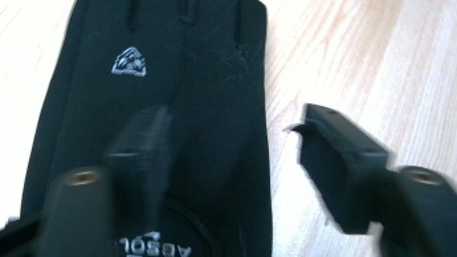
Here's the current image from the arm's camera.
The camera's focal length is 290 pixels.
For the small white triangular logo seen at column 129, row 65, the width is 1.5 centimetres.
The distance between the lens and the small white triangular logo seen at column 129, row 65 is 15.4 centimetres.
